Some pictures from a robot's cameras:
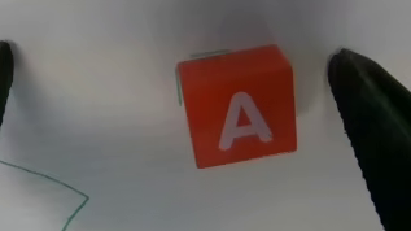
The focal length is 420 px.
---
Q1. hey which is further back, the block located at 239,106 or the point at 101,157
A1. the point at 101,157

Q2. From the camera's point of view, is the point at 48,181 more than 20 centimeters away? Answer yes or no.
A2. no

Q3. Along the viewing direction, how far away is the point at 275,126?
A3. 11.8 centimeters

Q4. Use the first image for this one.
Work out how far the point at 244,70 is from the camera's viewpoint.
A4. 11.1 centimeters

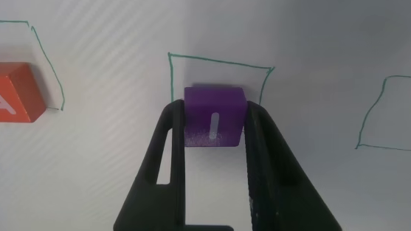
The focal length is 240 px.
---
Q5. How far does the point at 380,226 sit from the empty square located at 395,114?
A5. 12.0 centimeters

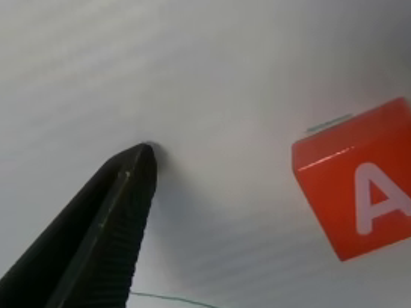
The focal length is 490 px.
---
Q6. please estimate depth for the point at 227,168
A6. 12.6 centimeters

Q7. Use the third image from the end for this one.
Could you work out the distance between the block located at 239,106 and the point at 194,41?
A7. 2.2 centimeters

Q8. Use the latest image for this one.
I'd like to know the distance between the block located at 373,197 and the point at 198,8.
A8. 5.7 centimeters

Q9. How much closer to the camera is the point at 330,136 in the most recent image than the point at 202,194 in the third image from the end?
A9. 3.6 centimeters

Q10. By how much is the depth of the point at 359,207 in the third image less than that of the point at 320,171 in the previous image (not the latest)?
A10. 5.7 centimeters

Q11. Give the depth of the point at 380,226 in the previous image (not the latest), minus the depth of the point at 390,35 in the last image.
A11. 9.6 centimeters

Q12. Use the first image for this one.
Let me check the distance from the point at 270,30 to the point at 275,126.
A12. 2.7 centimeters

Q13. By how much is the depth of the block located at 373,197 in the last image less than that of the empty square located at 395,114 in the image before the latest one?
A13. 3.2 centimeters

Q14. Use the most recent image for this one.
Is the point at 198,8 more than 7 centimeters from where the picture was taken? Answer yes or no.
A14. yes

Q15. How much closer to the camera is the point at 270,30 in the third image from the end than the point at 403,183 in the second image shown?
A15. 5.2 centimeters

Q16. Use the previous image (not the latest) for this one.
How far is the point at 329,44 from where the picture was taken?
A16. 11.7 centimeters

